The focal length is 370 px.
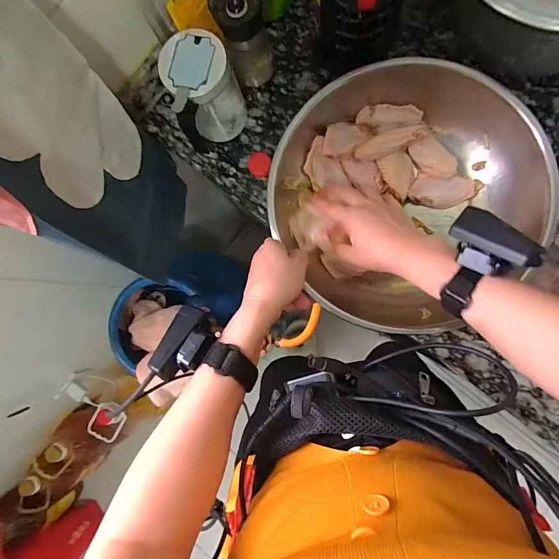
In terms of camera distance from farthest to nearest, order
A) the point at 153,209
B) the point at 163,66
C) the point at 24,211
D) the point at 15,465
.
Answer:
the point at 15,465, the point at 153,209, the point at 163,66, the point at 24,211

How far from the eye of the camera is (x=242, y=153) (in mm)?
526

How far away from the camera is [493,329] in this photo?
31.0 cm

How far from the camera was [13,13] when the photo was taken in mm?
305

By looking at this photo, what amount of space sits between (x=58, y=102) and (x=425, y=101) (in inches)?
17.16

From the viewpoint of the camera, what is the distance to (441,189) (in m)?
0.48

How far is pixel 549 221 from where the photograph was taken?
0.40m

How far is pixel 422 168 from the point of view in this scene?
49.0 cm

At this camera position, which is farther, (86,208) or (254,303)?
(86,208)

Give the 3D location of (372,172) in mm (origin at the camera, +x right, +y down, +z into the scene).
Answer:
(122, -140, 489)

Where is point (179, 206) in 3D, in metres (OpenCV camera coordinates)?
(-0.164, -0.120, 0.612)

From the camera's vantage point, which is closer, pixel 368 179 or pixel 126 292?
pixel 368 179

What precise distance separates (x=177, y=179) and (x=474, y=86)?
42.9 cm

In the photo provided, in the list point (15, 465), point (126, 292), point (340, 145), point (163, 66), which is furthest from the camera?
point (15, 465)

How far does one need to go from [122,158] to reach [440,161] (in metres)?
0.41

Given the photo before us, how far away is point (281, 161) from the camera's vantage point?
17.57 inches

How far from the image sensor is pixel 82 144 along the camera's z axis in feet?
1.35

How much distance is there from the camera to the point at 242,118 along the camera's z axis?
0.53 meters

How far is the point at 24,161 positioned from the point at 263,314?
26.8 centimetres

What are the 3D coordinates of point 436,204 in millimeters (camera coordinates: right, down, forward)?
(204, -97, 481)

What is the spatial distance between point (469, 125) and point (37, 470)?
131.4 centimetres

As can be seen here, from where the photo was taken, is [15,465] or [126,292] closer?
[126,292]

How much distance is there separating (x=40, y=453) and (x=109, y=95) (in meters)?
1.06
